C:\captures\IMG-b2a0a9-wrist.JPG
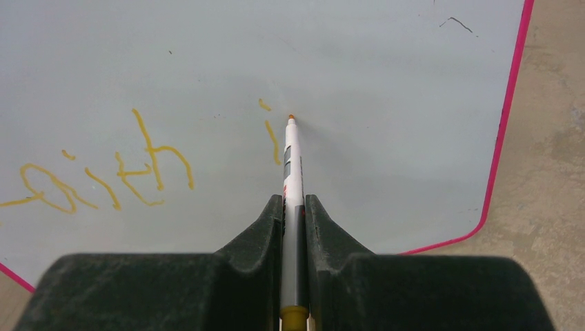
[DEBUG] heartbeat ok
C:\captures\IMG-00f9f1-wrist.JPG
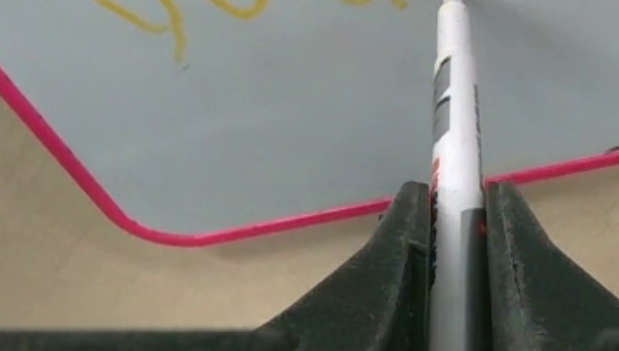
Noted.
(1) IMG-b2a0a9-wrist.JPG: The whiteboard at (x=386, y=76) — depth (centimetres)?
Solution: 19
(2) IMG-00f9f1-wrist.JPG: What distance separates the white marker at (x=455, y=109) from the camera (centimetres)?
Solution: 16
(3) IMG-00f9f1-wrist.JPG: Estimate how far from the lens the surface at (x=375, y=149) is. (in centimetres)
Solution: 25
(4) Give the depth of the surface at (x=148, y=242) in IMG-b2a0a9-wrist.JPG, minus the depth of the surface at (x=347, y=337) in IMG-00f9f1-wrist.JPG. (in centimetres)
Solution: 18
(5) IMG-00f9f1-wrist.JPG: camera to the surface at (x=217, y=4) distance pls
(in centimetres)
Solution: 21
